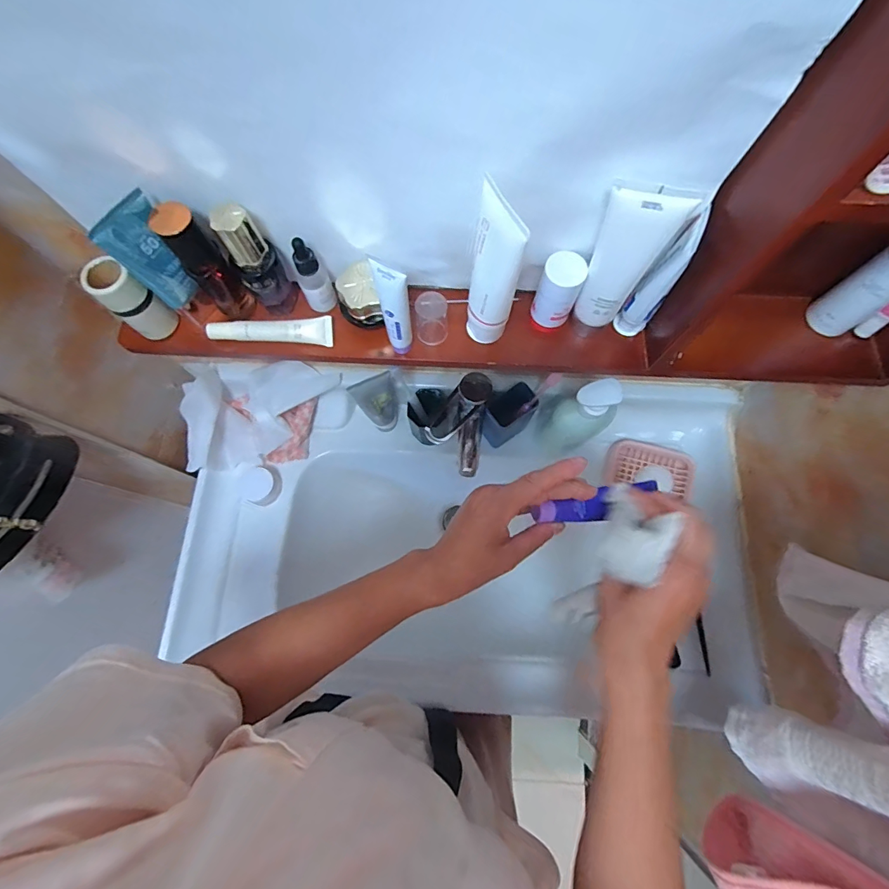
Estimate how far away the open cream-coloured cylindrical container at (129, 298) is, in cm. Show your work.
Opposite edges: (87, 263), (171, 336)
Actual span: about 10.1 cm
Span in the image = sqrt((171 - 87)^2 + (336 - 263)^2) = 111 px
Focal length: about 430 px
Depth = focal length * actual span / span in the image = 430 * 10.1 / 111 = 39.1 cm
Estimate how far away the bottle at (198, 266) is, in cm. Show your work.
Opposite edges: (158, 203), (251, 315)
Actual span: about 12.9 cm
Span in the image = sqrt((251 - 158)^2 + (315 - 203)^2) = 146 px
Depth = focal length * actual span / span in the image = 430 * 12.9 / 146 = 38.0 cm
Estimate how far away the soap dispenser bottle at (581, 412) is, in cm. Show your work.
Opposite edges: (541, 443), (622, 389)
Actual span: about 13.0 cm
Span in the image = sqrt((622 - 541)^2 + (443 - 389)^2) = 97 px
Depth = focal length * actual span / span in the image = 430 * 13.0 / 97 = 57.6 cm
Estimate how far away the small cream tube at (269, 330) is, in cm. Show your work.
Opposite edges: (205, 330), (333, 330)
Actual span: about 12.7 cm
Span in the image = 333 - 205 = 128 px
Depth = focal length * actual span / span in the image = 430 * 12.7 / 128 = 42.7 cm
